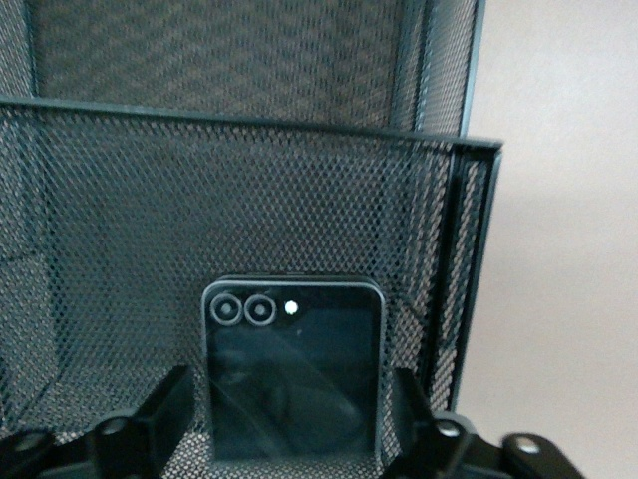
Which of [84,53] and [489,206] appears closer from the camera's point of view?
[489,206]

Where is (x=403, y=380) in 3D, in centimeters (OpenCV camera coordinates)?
(2.9, 5.0, 13.7)

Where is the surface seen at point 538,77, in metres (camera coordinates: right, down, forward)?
(0.157, -0.118, 0.276)

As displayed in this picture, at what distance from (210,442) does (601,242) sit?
323mm

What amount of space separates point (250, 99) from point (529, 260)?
249mm

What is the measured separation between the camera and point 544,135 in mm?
286

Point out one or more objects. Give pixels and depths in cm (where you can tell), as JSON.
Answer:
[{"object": "black mesh tray", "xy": [248, 200]}, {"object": "squarish black folded phone", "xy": [293, 369], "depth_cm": 15.8}]

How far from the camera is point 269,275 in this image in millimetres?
152

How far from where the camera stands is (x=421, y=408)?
0.120 m

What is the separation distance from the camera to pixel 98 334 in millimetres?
278

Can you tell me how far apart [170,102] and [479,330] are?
0.969 ft

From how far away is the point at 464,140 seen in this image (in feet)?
0.471

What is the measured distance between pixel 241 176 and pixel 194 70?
0.253 feet

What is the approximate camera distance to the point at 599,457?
363 mm

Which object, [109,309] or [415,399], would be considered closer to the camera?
[415,399]

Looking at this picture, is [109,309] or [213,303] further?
[109,309]

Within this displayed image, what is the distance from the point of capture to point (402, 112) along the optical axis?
0.878 feet

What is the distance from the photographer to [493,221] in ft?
0.980
